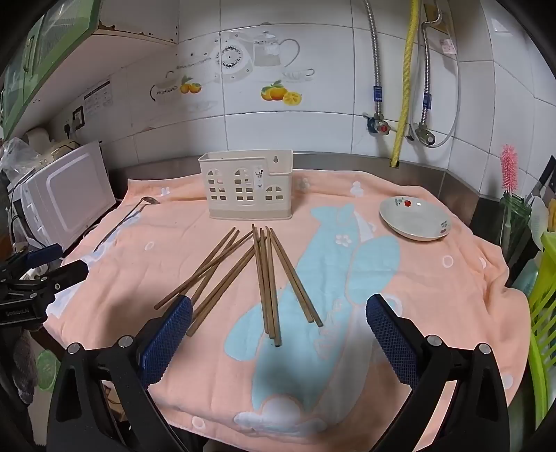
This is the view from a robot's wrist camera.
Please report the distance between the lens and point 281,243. Roughly 40 cm
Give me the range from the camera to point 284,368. Roughly 21 cm
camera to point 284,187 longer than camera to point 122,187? No
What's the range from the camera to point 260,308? Roughly 29 cm
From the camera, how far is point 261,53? Roughly 38 cm
